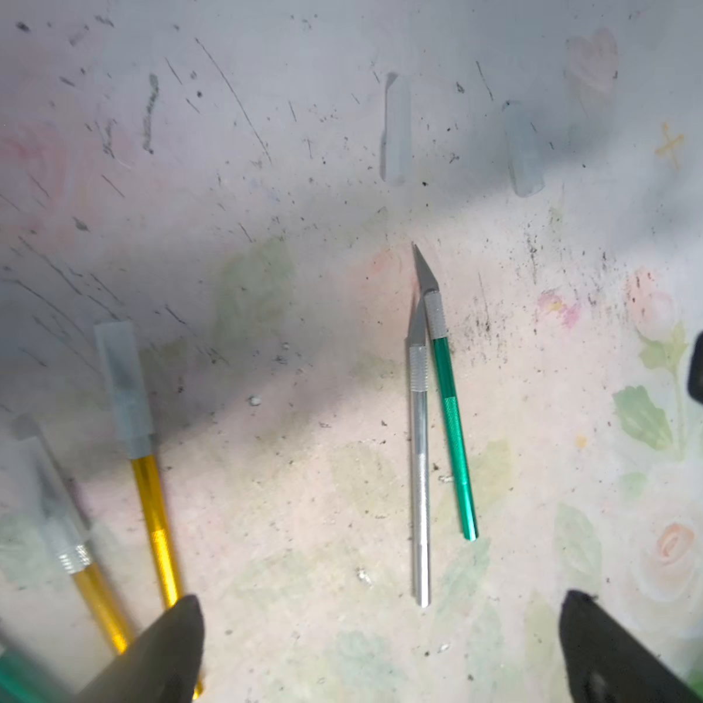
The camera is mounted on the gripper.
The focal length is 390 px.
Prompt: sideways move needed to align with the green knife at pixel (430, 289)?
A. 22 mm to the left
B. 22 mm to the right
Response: B.

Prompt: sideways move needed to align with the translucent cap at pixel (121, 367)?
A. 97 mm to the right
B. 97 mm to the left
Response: B.

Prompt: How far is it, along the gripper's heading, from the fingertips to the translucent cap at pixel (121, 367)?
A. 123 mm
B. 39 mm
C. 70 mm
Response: C.

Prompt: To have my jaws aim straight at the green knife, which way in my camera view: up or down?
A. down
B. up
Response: B.

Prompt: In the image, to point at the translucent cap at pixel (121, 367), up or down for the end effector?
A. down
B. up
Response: B.

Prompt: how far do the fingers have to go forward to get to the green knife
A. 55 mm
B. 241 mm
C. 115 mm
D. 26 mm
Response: C.

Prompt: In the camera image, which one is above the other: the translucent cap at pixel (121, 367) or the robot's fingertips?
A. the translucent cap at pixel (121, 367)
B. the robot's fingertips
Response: A.

